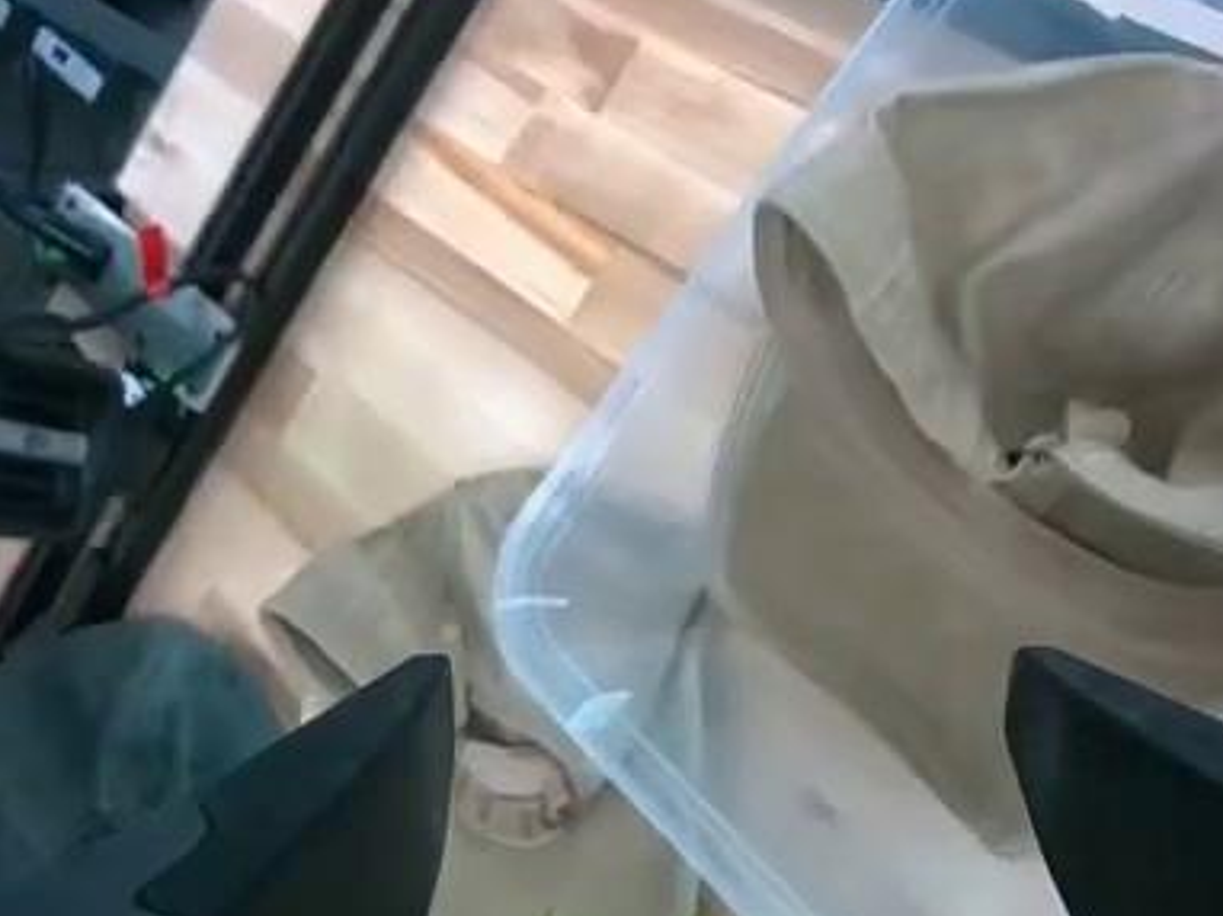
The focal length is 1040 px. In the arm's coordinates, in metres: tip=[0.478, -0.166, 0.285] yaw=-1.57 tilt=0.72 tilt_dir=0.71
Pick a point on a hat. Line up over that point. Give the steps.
Hat: at (555, 850)
Spot straight below the gripper: (1103, 711)
Offset right in the picture ≈ -0.212 m
Offset up in the picture ≈ -0.058 m
Picture right, in the arm's axes = (cos(yaw), sin(yaw)) = (cos(-1.57), sin(-1.57)) = (0.001, -1.000)
Picture up, in the arm's axes = (-sin(yaw), cos(yaw)) = (1.000, 0.001)
Move = offset right * picture right + offset up * picture up = -0.212 * (0.001, -1.000) + (-0.058) * (1.000, 0.001) = (-0.058, 0.212) m
New position = tip + move = (0.478, -0.166) + (-0.058, 0.212) = (0.420, 0.046) m
Distance to move = sqrt((-0.058)^2 + 0.212^2) = 0.220 m
Lined up before moving (within 0.02 m)? 0.220 >= 0.02, so no
